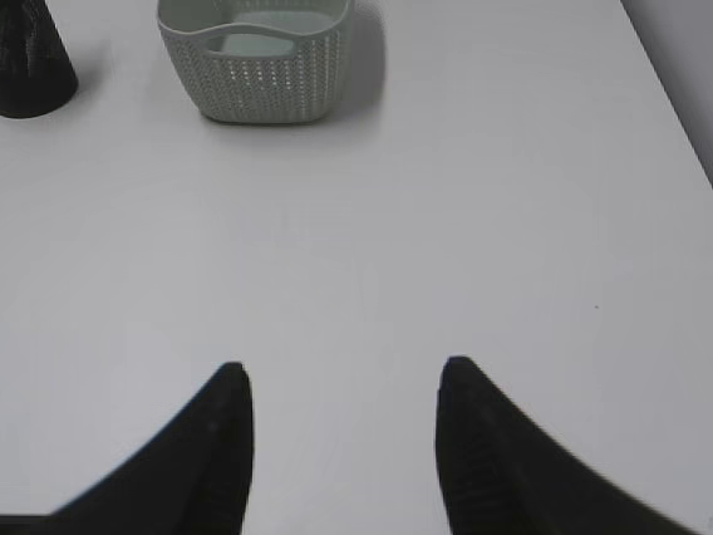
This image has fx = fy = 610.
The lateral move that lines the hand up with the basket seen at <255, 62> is 6.1cm to the left.
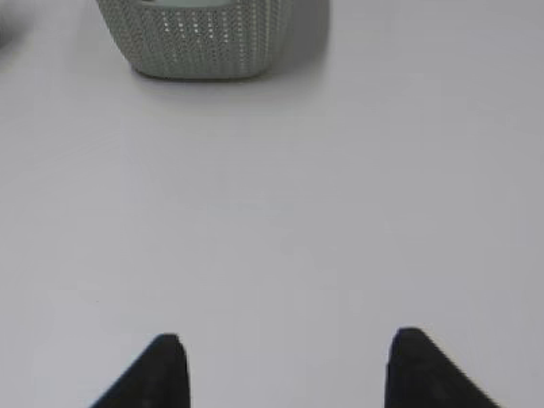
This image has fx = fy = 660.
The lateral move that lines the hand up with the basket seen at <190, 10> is 6.1cm to the left.
